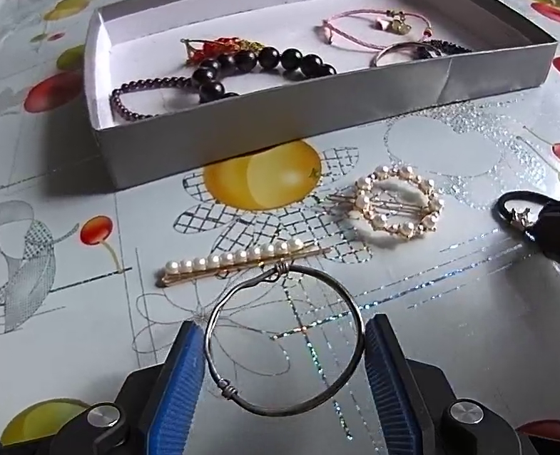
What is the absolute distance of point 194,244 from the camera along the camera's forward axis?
0.607 feet

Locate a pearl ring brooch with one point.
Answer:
[398, 203]

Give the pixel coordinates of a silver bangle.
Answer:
(285, 341)

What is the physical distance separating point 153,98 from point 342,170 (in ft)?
0.42

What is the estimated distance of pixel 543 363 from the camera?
0.14 m

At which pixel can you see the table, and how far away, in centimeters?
[2,195], 21.3 centimeters

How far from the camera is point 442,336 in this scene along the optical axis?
15.1 centimetres

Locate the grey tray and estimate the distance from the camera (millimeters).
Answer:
(494,77), 238 millimeters

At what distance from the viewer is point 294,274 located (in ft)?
0.57

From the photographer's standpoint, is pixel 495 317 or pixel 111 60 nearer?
pixel 495 317

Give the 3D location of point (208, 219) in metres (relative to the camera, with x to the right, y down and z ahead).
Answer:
(-0.032, -0.004, 0.194)

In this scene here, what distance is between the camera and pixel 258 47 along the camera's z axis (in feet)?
0.94

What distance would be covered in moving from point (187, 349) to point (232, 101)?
0.12 m

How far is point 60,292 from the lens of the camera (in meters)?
0.17

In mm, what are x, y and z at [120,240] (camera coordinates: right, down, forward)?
(-71, 6, 188)

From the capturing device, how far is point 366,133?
0.754ft

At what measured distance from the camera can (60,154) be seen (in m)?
0.23

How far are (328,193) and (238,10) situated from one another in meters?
0.23

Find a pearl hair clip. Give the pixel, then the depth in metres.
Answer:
(241, 260), 0.175 metres

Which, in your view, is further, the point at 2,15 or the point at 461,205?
the point at 2,15

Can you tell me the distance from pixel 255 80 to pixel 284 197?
0.10 metres

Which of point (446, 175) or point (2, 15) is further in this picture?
point (2, 15)
